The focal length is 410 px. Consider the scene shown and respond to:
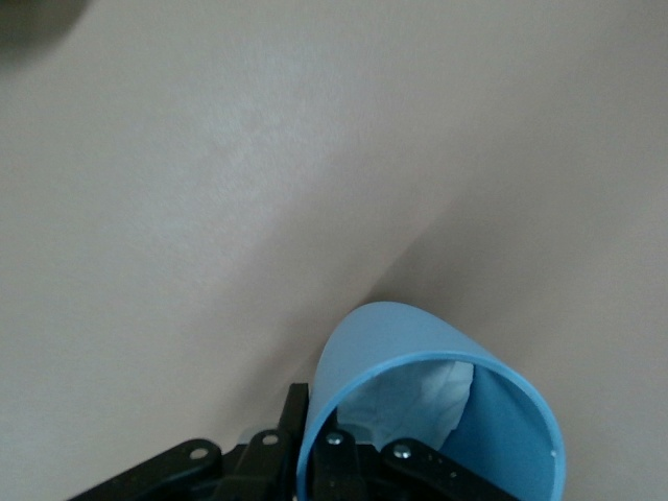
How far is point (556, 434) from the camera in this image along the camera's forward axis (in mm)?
125

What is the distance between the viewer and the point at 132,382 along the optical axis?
0.727ft

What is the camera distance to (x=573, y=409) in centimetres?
24.4

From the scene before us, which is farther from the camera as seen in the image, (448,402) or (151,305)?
(151,305)

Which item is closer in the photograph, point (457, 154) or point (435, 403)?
point (435, 403)

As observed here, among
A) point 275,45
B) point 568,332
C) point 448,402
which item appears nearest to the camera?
point 448,402

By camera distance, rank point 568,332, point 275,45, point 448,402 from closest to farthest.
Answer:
point 448,402, point 275,45, point 568,332

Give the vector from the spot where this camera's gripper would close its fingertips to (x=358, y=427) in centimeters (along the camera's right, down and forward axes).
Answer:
(2.1, 2.4, 3.7)

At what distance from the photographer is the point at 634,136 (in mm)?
229

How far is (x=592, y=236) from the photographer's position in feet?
0.765

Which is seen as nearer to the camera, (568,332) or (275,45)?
(275,45)

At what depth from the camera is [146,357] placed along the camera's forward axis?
0.724 feet

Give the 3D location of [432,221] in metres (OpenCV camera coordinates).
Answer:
(0.053, -0.018, 0.225)

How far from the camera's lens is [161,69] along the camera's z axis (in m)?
0.206

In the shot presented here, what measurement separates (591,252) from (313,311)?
0.541ft

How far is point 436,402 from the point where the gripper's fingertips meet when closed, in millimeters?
62

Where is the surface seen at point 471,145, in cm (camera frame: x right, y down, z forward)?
(7.4, -6.0, 22.2)

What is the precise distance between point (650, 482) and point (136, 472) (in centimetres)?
30.4

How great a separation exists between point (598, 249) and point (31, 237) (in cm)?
31.3

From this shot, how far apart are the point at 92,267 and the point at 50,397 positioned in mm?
76

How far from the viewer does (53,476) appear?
0.734ft

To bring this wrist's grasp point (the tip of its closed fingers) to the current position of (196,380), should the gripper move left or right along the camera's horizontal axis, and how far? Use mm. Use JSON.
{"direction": "left", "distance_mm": 68}

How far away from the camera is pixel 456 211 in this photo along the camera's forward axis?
0.225m

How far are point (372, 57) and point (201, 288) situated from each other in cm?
15.3

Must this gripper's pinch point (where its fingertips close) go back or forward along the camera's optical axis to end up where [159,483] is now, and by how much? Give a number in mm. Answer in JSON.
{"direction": "back", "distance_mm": 67}

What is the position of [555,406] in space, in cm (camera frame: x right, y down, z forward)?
(13.3, 9.2, 24.3)

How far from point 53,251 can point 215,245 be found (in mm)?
84
